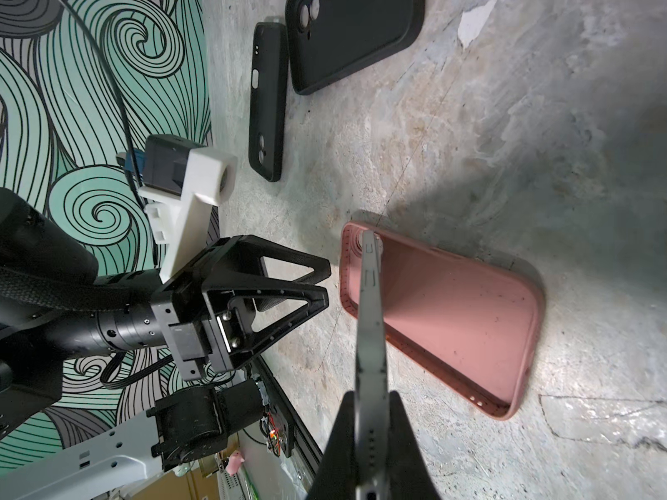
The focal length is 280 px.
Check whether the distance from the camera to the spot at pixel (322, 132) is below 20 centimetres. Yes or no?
No.

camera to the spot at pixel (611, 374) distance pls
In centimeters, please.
10.1

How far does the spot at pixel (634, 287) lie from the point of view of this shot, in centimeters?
9.1

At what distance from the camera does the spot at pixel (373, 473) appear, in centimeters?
6.5

